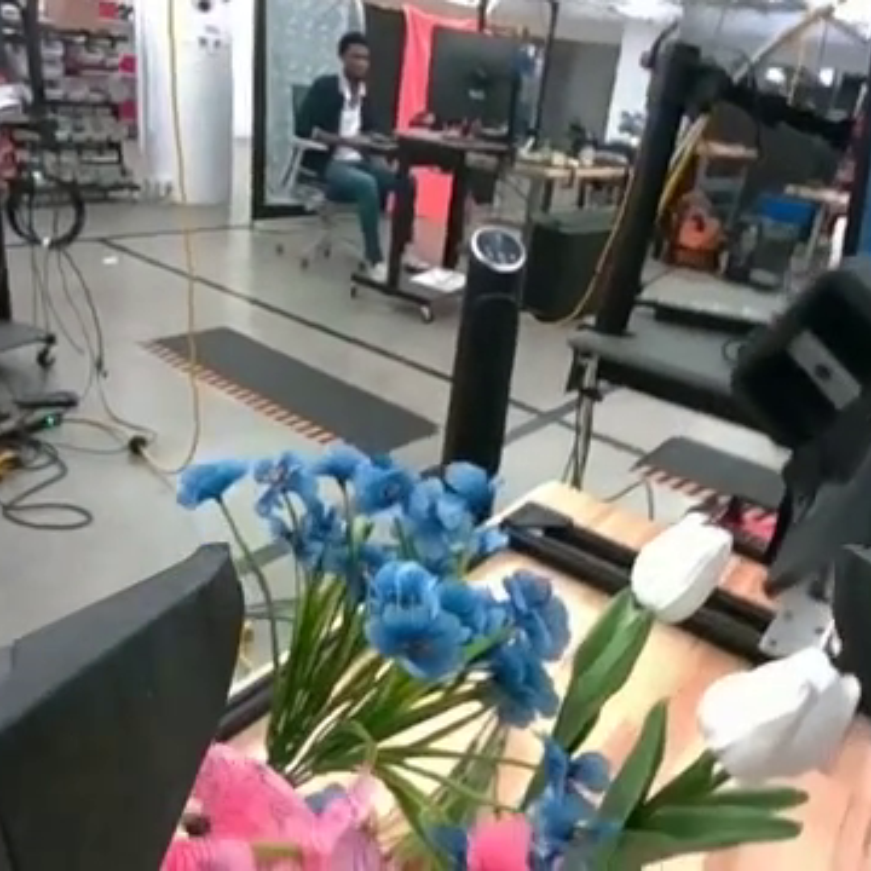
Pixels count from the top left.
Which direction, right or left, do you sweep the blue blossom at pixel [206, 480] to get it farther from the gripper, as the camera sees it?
left

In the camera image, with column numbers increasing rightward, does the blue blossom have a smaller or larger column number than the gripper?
smaller

